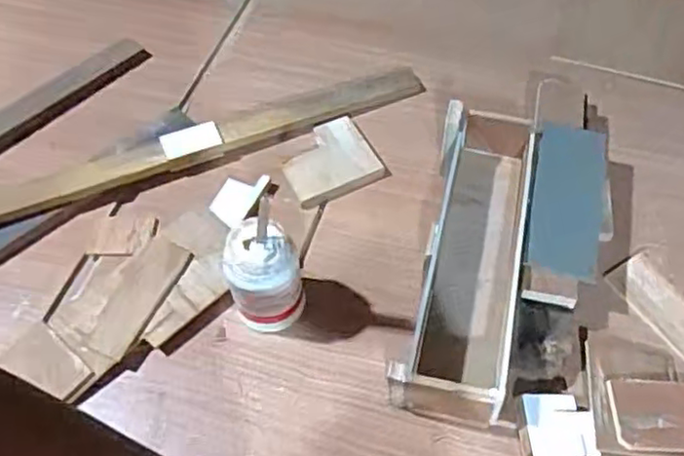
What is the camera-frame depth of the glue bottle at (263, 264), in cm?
71.6
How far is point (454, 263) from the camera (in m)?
0.735
